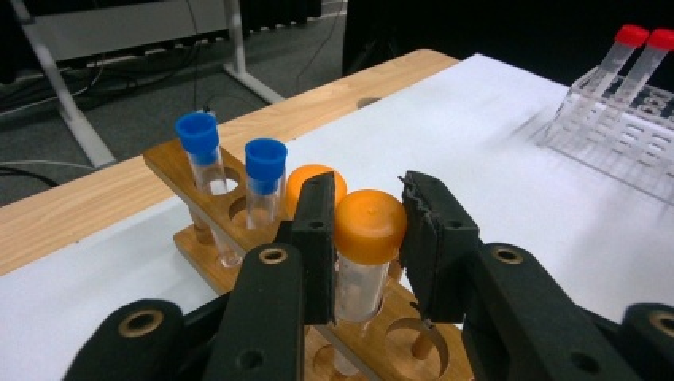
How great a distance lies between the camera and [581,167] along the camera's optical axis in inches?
14.06

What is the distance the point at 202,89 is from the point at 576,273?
1719mm

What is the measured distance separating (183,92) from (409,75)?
1.40 meters

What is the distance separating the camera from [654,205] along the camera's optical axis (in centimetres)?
32.2

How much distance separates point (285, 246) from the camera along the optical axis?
7.3cm

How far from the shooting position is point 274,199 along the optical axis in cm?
14.6

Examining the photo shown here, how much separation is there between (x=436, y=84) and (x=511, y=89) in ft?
0.36

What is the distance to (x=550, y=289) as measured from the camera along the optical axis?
0.06 metres

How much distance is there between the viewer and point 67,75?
158.4 cm

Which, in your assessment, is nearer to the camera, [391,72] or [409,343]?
[409,343]

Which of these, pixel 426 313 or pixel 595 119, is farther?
pixel 595 119

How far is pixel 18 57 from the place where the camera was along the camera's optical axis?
1.51m

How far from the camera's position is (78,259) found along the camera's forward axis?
9.12 inches

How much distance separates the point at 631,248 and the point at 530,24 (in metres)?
0.93

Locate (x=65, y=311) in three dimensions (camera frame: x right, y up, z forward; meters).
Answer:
(-0.162, -0.072, 0.204)

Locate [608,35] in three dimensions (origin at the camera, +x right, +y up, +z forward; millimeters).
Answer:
(664, 382, 839)

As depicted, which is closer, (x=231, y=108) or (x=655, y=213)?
(x=655, y=213)

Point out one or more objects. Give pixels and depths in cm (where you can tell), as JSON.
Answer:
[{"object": "orange-capped clear tube", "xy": [367, 229]}, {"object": "wooden rack", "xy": [182, 170], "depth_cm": 17.7}]
